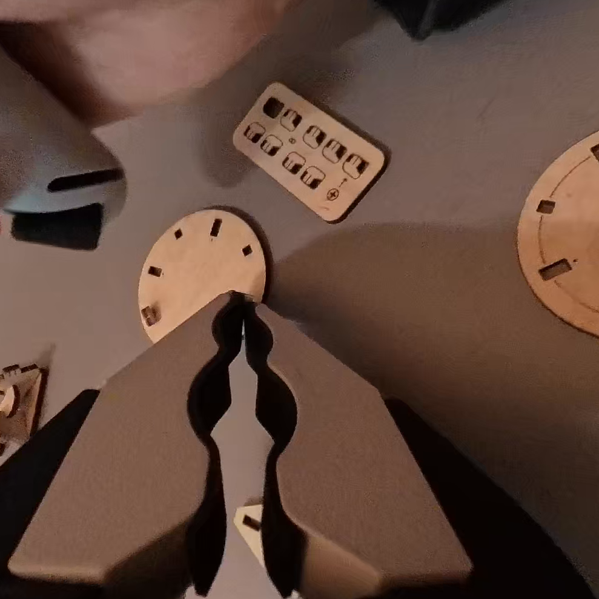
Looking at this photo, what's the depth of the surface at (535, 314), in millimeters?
I'd estimate 127 millimeters.

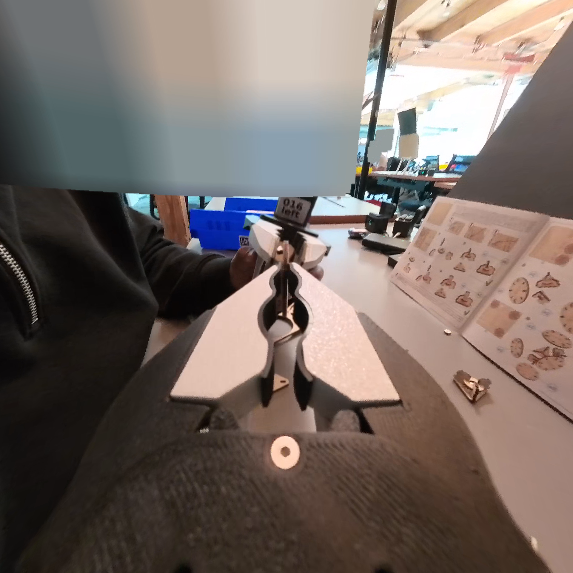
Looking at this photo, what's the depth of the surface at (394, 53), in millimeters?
I'd estimate 4940 millimeters.

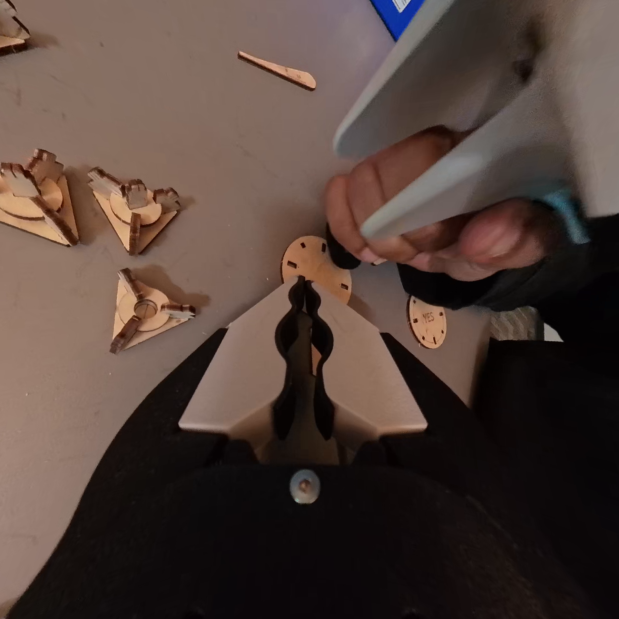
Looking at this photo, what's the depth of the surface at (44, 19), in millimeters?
I'd estimate 108 millimeters.

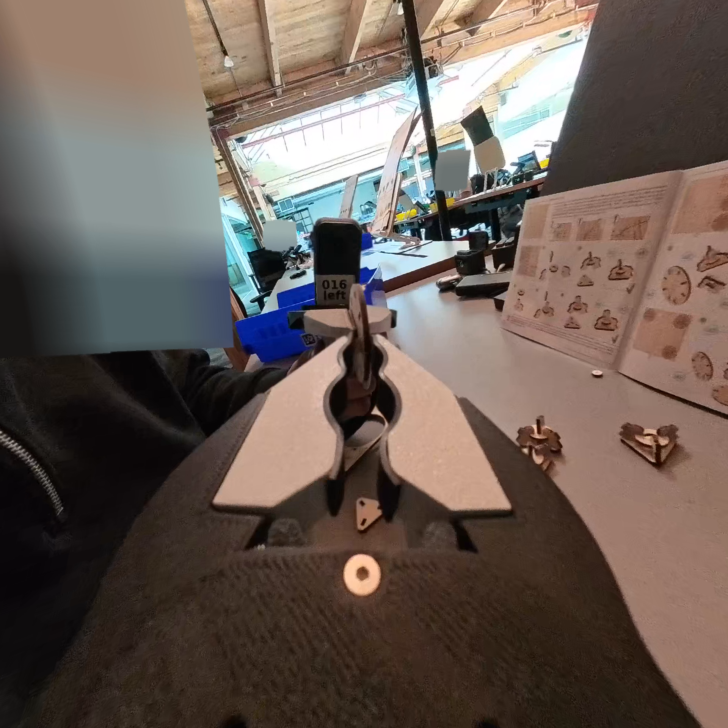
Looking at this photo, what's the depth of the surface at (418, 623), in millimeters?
I'd estimate 45 millimeters.

